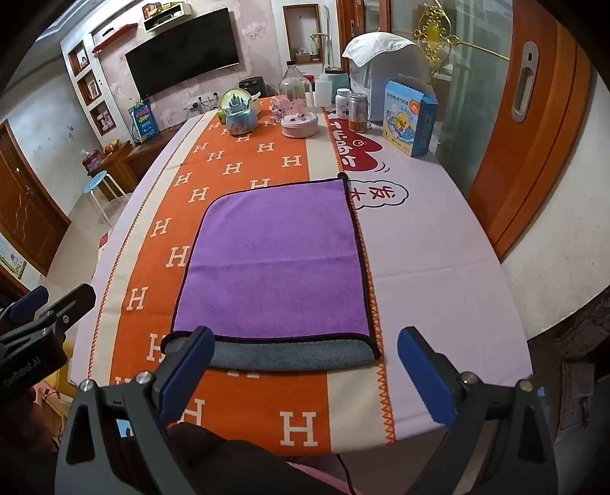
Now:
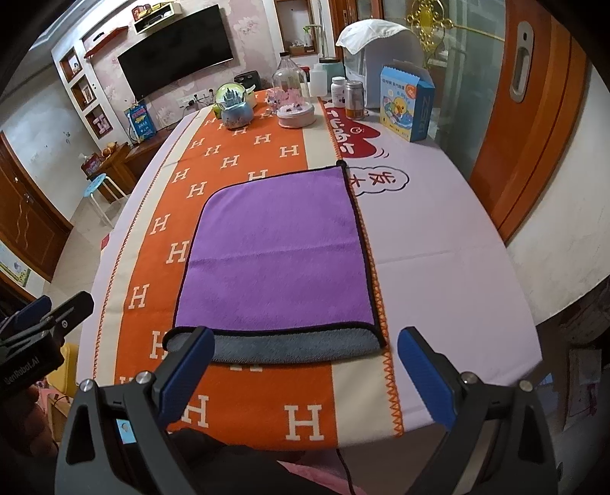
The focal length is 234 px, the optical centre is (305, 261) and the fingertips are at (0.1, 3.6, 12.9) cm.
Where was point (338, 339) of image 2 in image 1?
[335, 349]
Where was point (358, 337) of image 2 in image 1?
[354, 348]
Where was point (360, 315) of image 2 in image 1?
[357, 326]
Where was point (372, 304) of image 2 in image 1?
[368, 316]
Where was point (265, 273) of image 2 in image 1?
[265, 282]
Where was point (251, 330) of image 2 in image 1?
[250, 338]
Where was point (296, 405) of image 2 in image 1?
[291, 411]
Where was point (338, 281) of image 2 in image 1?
[337, 293]
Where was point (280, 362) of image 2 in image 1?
[277, 369]
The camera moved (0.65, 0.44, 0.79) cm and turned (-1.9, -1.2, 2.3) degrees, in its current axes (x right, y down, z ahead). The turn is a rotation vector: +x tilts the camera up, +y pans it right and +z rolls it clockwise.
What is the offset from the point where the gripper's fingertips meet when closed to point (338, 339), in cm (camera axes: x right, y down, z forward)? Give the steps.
Same point in image 1: (335, 349)
Lens distortion: small
Without the rotation = (335, 349) rotated by (1.9, 1.2, -2.3) degrees = (343, 339)
Parallax in x = 343 - 338 = 5 px, too small to triangulate
Estimated depth ≈ 25.7 cm
Right of the camera ≈ 3.8 cm
Down from the camera ≈ 8.9 cm
Offset = (right, down, depth) - fingertips = (3.8, 8.9, 25.7) - (0.1, 3.6, 12.9) = (3.7, 5.3, 12.8) cm
Between the fingers? no
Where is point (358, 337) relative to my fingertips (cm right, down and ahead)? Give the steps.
Same point in image 1: (354, 348)
Lens distortion: small
Without the rotation = (354, 348) rotated by (1.9, 1.2, -2.3) degrees = (362, 338)
Parallax in x = 362 - 358 = 4 px, too small to triangulate
Estimated depth ≈ 25.3 cm
Right of the camera ≈ 6.0 cm
Down from the camera ≈ 8.7 cm
Offset = (right, down, depth) - fingertips = (6.0, 8.7, 25.3) - (0.1, 3.6, 12.9) = (5.9, 5.1, 12.4) cm
Between the fingers? no
